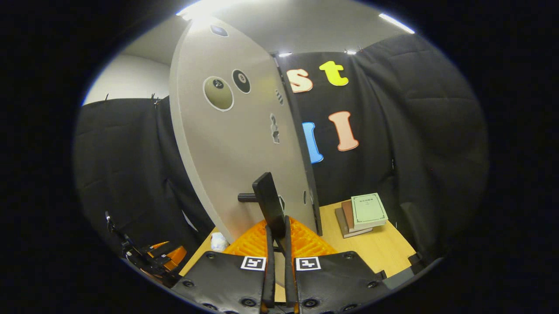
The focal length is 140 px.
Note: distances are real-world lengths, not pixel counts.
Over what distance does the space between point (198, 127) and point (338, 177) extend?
96.6cm

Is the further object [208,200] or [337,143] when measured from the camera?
[337,143]

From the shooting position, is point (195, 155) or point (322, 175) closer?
point (195, 155)

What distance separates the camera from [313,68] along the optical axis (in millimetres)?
821

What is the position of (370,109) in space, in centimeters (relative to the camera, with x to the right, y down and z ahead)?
(64.8, -41.1, 78.0)

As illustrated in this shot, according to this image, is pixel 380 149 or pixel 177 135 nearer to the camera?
pixel 177 135

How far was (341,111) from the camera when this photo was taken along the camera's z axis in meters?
0.846

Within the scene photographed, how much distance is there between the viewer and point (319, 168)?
91.6 centimetres

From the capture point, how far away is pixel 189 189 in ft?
2.783

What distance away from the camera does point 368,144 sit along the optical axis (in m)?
0.830

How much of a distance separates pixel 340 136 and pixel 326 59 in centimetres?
74.9

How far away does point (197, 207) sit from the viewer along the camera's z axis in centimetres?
86.7

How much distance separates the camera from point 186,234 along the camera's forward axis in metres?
0.800

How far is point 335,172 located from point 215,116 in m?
0.929

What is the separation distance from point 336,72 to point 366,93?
0.958 feet

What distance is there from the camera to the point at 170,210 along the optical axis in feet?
2.571

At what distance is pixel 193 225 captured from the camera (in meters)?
0.860

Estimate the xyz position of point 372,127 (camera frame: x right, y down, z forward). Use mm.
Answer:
(650, -261, 799)

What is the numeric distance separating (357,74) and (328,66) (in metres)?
0.249

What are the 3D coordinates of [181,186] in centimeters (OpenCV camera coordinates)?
(-74.0, 22.2, 83.2)

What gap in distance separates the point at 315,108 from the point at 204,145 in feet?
2.961
